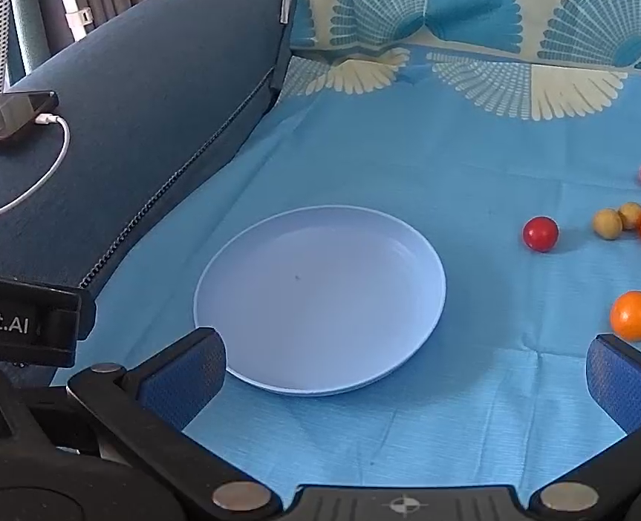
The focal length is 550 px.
Prompt: What is the distance between the camera and the spot at x=103, y=125? (Unit: mm)
Response: 468

Prompt: Find an empty pale blue plate and give the pixel. It may not be in the frame, in which case answer "missing".
Response: x=321, y=298

Prompt: Is the spot at x=27, y=160 more distant from the camera than 300 mm?
Response: Yes

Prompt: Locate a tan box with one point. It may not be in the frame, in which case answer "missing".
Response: missing

